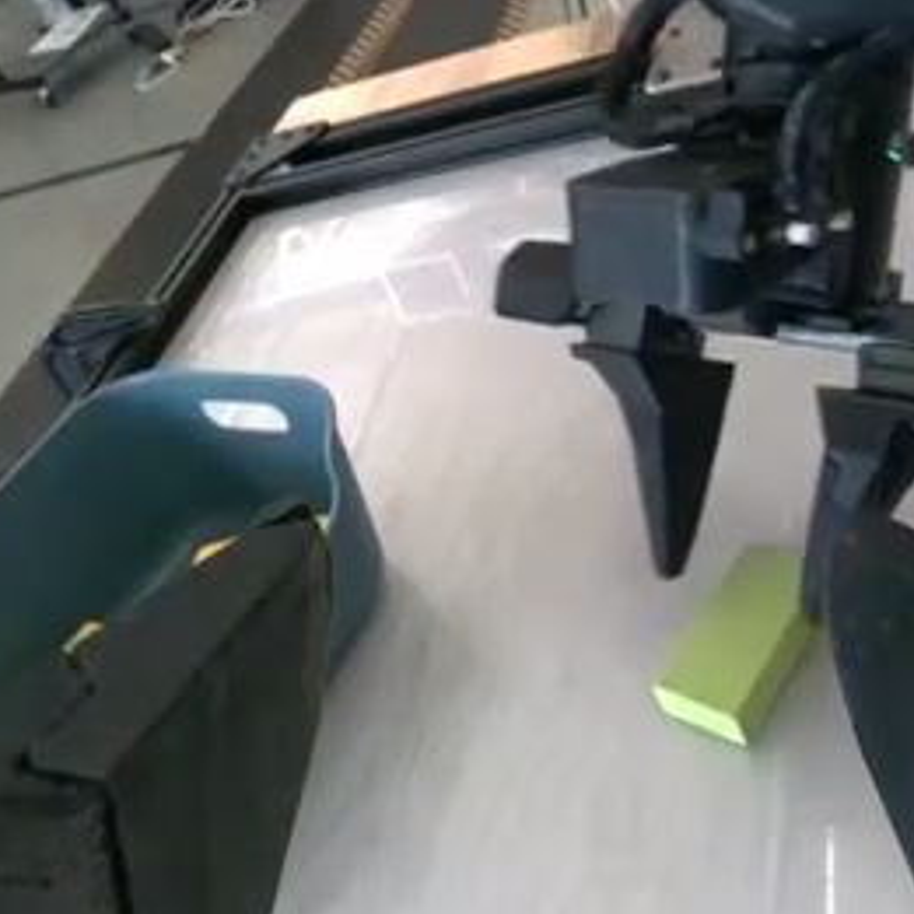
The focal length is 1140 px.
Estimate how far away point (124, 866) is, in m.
0.06
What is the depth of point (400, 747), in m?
0.38
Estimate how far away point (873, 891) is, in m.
0.29
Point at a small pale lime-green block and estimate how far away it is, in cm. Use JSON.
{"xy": [730, 663], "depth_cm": 34.2}
